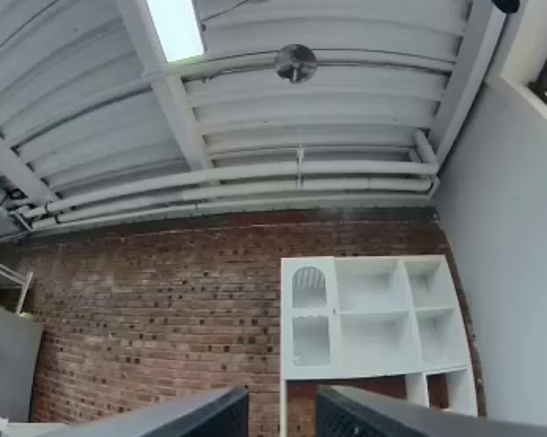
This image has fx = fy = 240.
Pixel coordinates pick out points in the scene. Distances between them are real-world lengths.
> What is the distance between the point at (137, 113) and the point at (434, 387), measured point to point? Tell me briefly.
Approximately 2.79 metres.
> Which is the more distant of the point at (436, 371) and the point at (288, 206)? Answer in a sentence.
The point at (288, 206) is more distant.
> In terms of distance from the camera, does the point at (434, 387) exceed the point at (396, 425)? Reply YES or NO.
YES
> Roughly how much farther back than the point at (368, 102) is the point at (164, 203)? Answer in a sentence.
The gap is 0.26 metres.
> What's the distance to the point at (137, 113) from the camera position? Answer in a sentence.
That's 1.70 metres.
